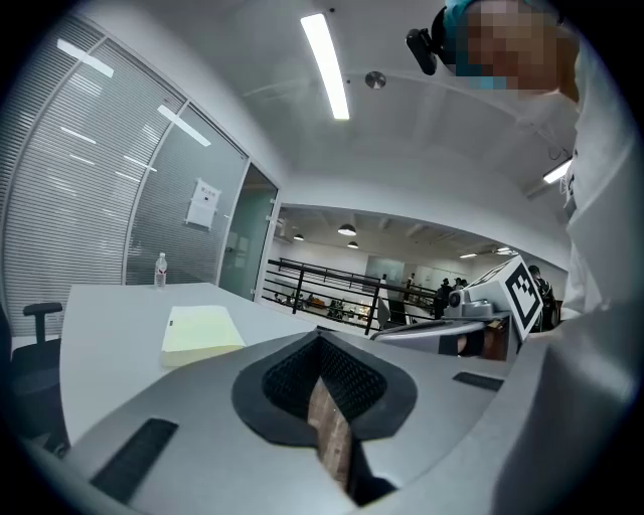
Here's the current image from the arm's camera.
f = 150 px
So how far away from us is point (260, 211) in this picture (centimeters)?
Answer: Around 243.7 cm.
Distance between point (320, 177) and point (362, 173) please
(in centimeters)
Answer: Around 77.3 cm.
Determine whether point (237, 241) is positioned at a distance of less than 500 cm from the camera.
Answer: Yes.
